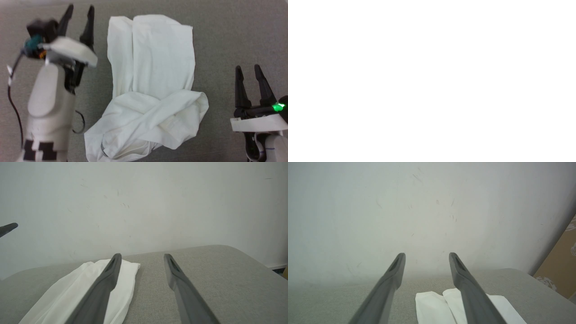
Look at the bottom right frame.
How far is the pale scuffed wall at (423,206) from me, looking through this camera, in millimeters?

approximately 400 millimeters

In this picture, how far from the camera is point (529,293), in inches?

approximately 15.2 inches

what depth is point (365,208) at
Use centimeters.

approximately 34.5 centimeters

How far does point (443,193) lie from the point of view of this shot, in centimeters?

approximately 40.1 centimeters

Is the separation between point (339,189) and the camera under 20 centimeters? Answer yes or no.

no

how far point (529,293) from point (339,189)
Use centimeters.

approximately 70.9 centimeters

